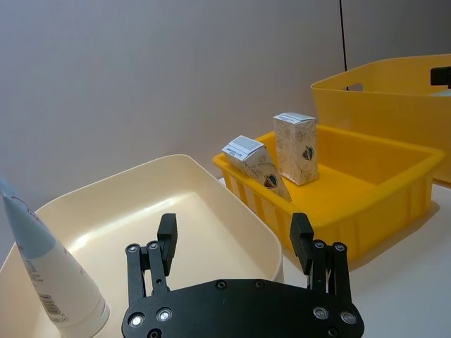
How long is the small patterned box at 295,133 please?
I'd say 10.6 cm.
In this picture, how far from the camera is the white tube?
That's 25.2 cm.
